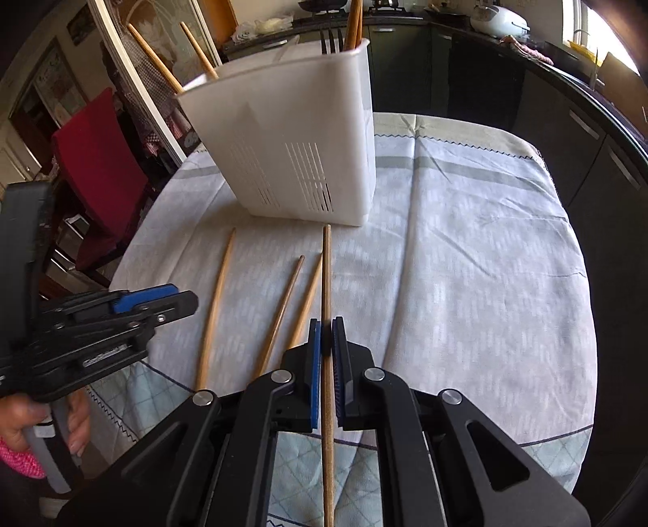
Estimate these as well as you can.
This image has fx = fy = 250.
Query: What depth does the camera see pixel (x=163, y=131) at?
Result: 64 cm
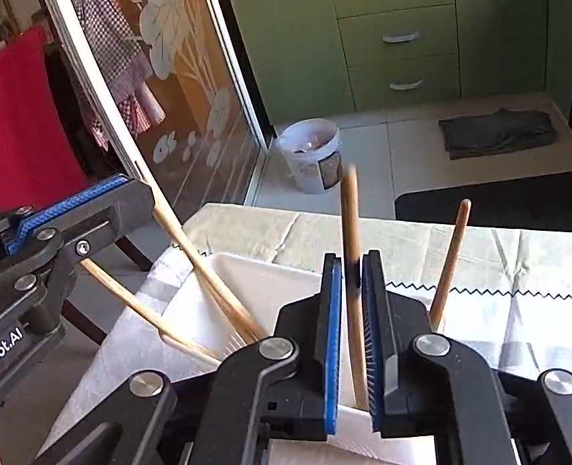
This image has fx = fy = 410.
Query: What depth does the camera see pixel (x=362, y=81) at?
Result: 162 cm
